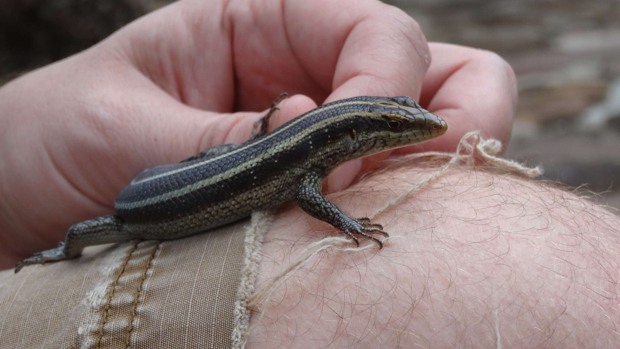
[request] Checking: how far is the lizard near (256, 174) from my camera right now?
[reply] 3.6 inches.
